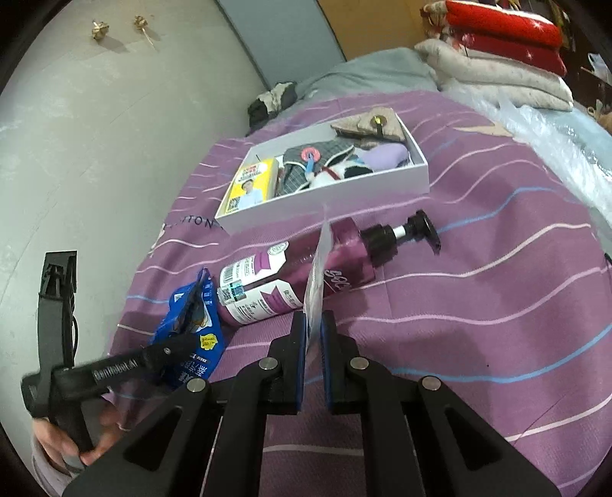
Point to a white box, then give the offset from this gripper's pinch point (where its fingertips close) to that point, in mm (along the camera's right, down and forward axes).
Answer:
[329,203], offset (19, -96, 127)

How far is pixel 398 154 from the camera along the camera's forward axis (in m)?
0.258

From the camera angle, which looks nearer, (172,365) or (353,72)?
(172,365)

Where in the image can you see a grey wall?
[96, 134]

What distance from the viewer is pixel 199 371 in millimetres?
161

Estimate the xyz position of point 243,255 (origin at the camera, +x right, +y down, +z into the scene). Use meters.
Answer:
(-0.074, -0.002, 0.250)

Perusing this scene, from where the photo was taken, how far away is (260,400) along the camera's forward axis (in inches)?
2.45

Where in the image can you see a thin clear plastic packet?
[316, 283]

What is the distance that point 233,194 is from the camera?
0.313 m

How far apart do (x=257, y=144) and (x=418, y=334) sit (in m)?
0.450

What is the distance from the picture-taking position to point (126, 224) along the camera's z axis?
0.411 metres

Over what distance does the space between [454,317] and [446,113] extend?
0.332m

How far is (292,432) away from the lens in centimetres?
11.1

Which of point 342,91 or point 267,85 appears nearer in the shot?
point 342,91

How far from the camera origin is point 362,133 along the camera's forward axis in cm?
30.7

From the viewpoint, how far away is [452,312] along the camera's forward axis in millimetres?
139

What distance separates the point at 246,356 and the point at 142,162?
1.840ft

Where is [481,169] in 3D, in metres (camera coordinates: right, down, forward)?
(0.186, -0.095, 0.194)

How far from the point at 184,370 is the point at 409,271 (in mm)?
202

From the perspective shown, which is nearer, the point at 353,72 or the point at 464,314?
the point at 464,314
